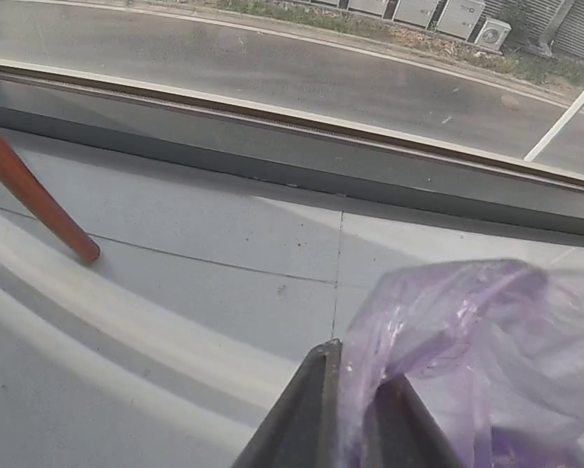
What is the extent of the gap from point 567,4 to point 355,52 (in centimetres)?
26.2

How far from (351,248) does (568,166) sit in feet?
1.331

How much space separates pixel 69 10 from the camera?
40.1 cm

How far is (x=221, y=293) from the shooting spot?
0.469 m

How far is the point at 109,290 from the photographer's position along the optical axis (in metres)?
0.452

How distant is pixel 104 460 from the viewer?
36.9cm

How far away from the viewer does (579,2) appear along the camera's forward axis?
27.6 centimetres

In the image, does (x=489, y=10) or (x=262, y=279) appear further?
(x=262, y=279)

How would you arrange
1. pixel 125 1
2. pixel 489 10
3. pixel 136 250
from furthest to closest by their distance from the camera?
pixel 136 250 > pixel 125 1 > pixel 489 10

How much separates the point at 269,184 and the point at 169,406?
323 mm

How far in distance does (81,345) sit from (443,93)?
55.9 cm

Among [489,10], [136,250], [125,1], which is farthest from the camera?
[136,250]

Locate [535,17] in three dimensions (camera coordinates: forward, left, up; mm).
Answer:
(308, -276, 236)

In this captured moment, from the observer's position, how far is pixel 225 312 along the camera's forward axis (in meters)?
0.460

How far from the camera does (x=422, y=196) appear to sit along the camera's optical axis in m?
0.522

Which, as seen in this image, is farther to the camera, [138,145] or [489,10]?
[138,145]

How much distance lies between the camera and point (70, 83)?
51.4 cm

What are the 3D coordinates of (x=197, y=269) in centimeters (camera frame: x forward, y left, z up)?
(47.8, 12.3, -4.7)

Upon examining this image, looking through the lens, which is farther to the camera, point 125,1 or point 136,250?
point 136,250

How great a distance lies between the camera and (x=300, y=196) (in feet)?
1.777

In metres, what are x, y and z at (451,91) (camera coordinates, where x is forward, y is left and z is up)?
(0.431, -0.212, 0.184)

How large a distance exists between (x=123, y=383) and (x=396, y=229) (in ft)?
1.361

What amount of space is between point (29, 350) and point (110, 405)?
12.3 cm
